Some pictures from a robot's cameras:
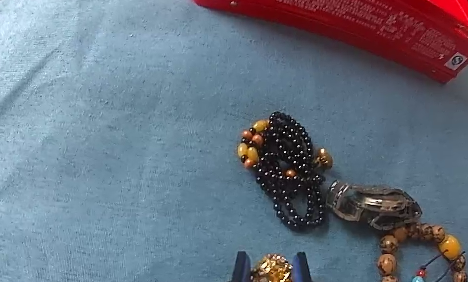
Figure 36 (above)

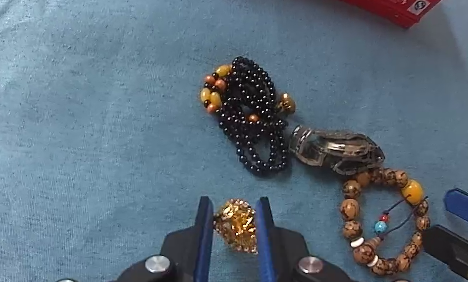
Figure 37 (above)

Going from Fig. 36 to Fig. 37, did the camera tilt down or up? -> down
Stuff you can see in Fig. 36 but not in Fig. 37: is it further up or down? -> up
